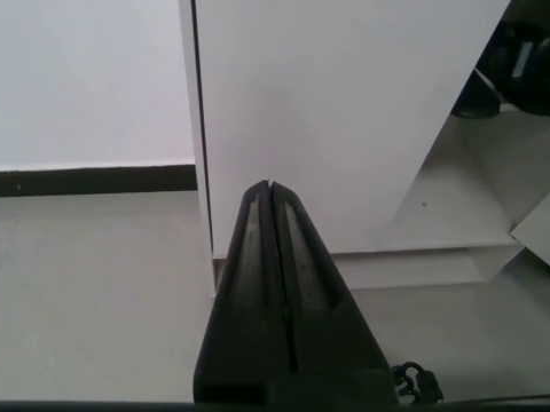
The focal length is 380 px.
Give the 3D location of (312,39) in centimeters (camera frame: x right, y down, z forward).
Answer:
(3.2, -15.0, 34.0)

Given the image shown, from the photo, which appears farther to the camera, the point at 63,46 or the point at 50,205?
the point at 50,205

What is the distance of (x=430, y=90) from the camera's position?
400mm

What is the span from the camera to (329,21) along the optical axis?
33.0 centimetres

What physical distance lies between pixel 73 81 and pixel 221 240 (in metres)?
0.392

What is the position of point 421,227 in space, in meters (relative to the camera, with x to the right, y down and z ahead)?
(0.250, 0.037, 0.674)

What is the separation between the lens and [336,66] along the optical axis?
0.364m

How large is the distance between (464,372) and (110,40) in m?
0.835

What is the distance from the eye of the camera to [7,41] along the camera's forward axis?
0.560m

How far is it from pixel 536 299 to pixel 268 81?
750mm

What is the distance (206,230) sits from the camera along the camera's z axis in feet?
1.726

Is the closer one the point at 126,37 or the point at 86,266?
the point at 126,37

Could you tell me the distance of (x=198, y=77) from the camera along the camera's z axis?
1.150 ft

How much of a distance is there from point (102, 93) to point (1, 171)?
0.304 metres

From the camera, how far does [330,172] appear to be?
1.547 ft

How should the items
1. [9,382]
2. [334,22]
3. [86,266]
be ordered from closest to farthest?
[334,22], [9,382], [86,266]

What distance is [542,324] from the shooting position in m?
0.764

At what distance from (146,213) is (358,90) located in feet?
1.851

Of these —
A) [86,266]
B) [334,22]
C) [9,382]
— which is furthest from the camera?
[86,266]

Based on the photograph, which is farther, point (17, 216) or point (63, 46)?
point (17, 216)

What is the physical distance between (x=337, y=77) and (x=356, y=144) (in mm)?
95

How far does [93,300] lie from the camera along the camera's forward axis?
2.201ft

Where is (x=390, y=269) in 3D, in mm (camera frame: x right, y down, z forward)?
(229, 128, 777)
